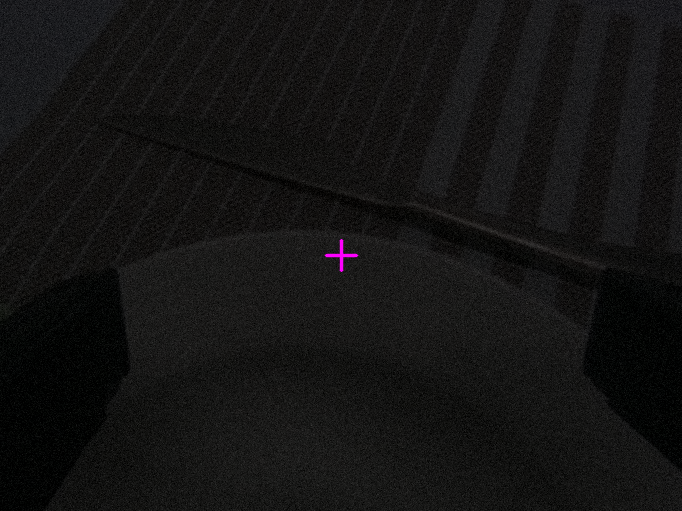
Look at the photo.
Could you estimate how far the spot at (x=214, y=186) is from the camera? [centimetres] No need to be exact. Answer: In this image, the depth of the spot at (x=214, y=186) is roughly 17 centimeters.
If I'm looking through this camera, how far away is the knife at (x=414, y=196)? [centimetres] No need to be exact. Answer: The depth of the knife at (x=414, y=196) is 17 centimeters.
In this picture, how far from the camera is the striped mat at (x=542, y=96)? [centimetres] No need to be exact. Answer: The depth of the striped mat at (x=542, y=96) is 19 centimeters.
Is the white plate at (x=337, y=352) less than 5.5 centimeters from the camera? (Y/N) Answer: N.
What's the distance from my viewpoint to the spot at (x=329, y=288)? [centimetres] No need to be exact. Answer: In this image, the depth of the spot at (x=329, y=288) is roughly 12 centimeters.
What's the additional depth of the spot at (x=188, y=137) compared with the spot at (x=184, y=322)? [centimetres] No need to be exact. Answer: Relative to the spot at (x=184, y=322), the spot at (x=188, y=137) is further back by 6 centimeters.
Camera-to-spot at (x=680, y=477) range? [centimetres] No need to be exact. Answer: From the lens, the spot at (x=680, y=477) is about 11 centimeters away.
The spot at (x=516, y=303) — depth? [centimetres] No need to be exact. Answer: Along the camera's viewing axis, the spot at (x=516, y=303) is 12 centimeters out.
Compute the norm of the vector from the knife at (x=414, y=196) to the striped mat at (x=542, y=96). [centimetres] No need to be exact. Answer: The Euclidean distance from the knife at (x=414, y=196) to the striped mat at (x=542, y=96) measures 7 centimeters.
